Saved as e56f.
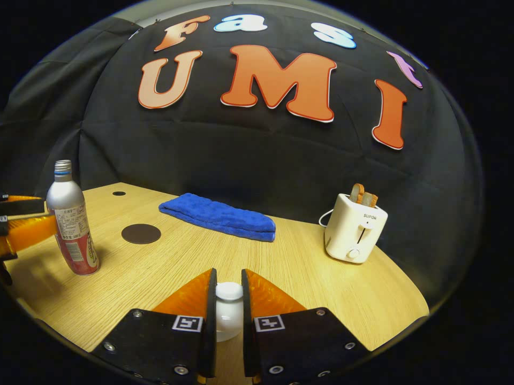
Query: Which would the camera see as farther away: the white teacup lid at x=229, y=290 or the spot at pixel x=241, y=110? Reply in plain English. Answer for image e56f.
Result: The more distant is the spot at pixel x=241, y=110.
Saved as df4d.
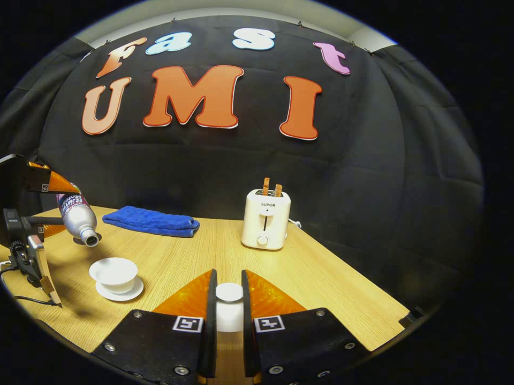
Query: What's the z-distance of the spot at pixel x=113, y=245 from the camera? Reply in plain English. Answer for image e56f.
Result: 242 mm or so.
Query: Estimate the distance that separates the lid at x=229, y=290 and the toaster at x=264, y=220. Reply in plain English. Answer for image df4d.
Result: They're about 337 mm apart.
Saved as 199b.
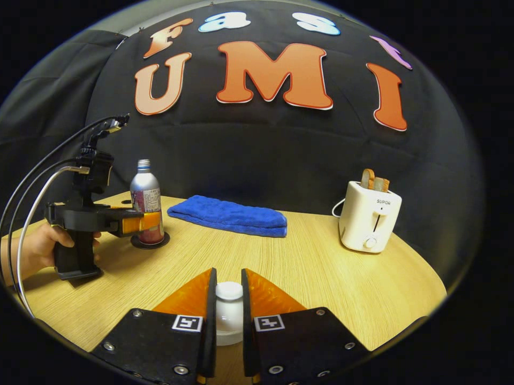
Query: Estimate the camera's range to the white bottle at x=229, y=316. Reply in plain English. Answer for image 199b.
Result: Estimated at 83 mm.
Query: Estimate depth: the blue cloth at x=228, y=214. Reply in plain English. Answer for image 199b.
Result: Depth: 488 mm.
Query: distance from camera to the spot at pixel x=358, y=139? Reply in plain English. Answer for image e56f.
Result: Depth: 475 mm.
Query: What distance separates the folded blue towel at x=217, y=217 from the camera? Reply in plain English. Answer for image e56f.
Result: About 484 mm from the camera.
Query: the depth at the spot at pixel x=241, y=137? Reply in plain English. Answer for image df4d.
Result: About 586 mm from the camera.
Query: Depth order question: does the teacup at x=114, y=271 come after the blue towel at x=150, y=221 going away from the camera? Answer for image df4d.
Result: No
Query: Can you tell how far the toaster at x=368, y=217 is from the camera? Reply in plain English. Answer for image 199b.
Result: It's about 330 mm away.
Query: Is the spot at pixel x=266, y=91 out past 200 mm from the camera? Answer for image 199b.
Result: Yes
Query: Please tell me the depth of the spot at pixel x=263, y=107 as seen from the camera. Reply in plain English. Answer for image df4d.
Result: 552 mm.
